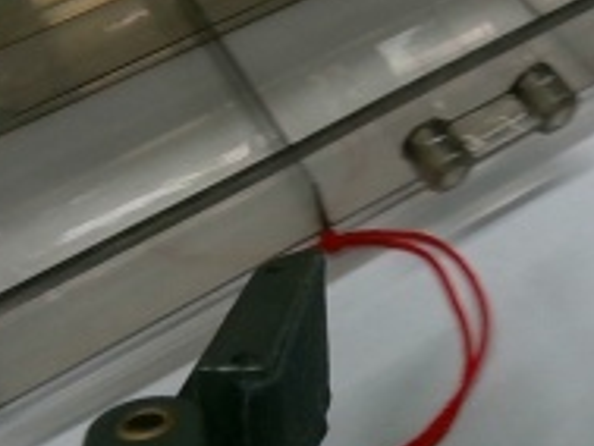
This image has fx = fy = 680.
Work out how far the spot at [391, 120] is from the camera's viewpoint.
0.121 metres
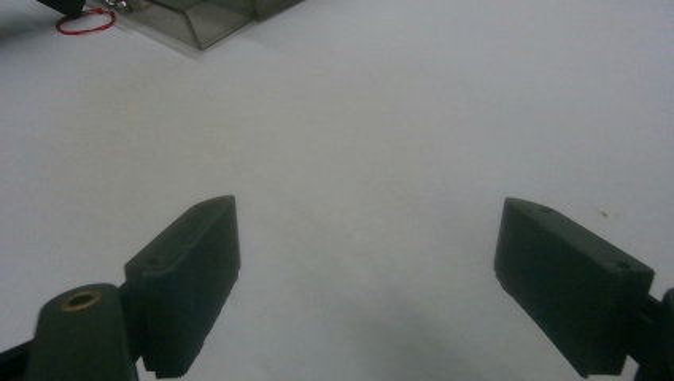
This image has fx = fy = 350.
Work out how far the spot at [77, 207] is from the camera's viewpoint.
0.201 metres
